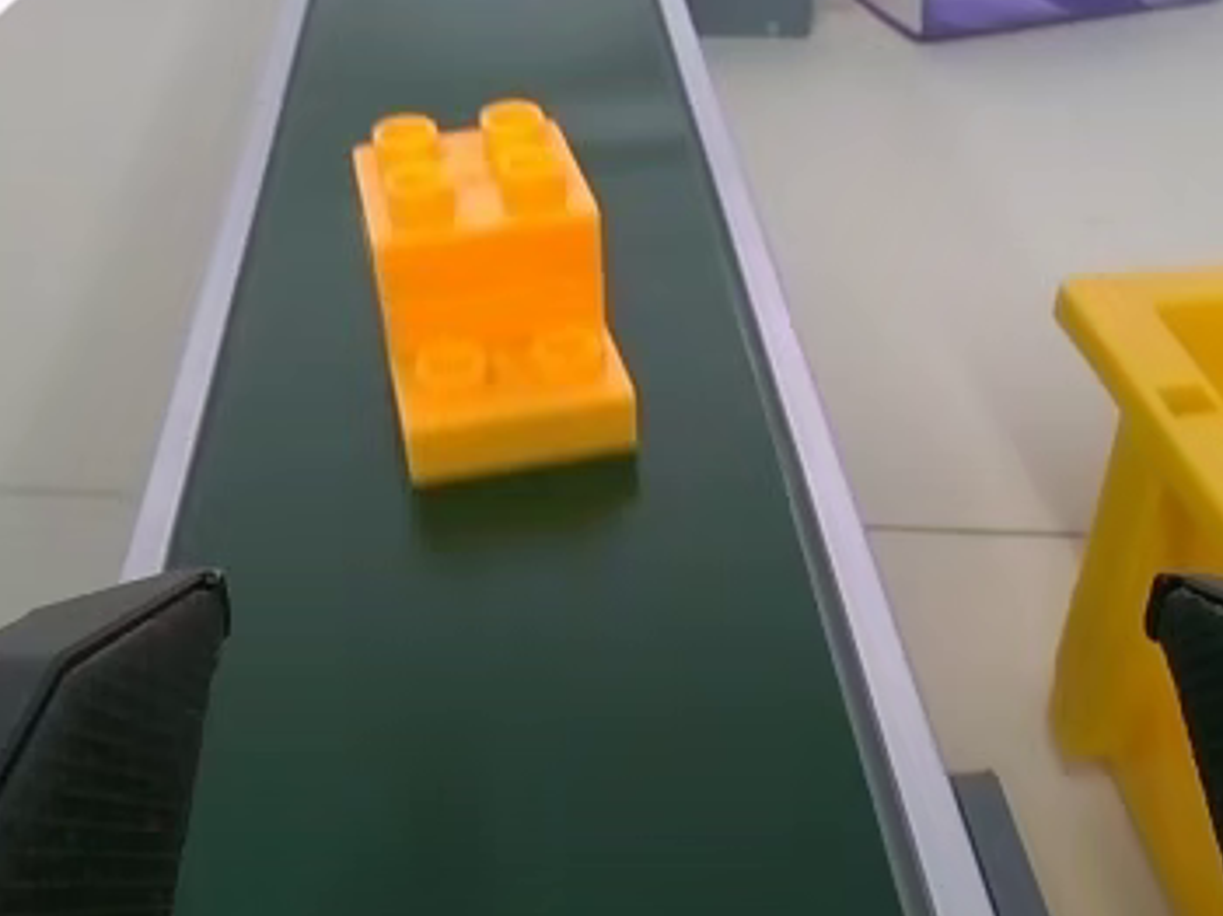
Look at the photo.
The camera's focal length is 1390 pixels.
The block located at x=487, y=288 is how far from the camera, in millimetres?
190 mm
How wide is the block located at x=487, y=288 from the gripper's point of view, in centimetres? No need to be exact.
3 cm
